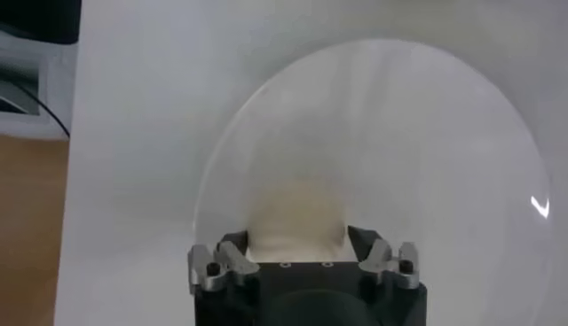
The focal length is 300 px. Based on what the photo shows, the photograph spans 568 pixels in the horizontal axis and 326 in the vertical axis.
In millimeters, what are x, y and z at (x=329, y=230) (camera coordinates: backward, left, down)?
(-246, -35, 54)

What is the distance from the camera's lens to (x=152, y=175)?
225mm

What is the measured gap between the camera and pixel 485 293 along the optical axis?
0.27m

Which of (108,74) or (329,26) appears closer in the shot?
(108,74)

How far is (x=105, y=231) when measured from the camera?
0.721 ft

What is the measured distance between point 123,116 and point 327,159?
16.1cm

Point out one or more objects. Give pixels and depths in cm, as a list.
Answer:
- baozi (295, 213): 23.9 cm

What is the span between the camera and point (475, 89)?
25.3cm

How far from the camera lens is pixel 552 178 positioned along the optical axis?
0.29 m

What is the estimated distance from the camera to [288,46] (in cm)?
24.3

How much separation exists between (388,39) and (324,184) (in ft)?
0.42

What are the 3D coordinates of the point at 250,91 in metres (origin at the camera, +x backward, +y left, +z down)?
(-0.238, 0.030, -0.060)

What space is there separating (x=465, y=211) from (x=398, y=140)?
0.09 m

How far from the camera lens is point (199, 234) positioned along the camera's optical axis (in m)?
0.21

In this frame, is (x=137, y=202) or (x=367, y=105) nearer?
(x=137, y=202)

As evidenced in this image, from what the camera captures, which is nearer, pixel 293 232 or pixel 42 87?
pixel 293 232

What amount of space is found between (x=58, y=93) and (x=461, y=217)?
0.88 m

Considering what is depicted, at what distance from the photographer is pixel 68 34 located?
0.69m
